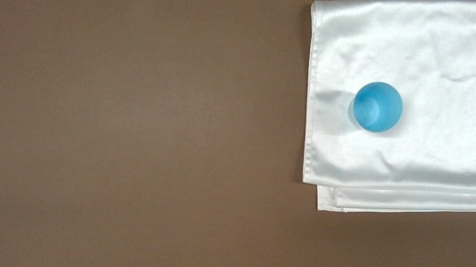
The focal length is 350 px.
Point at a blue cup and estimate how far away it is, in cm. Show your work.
Location: (376, 105)
Edges: (377, 82), (377, 131)
Apparent span = 131 - 82 = 49 px
True span: about 7.8 cm
Distance = focal length * true span / apparent span = 350 * 7.8 / 49 = 55.7 cm
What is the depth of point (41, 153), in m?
0.618
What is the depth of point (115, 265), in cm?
63.4
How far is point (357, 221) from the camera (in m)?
0.616
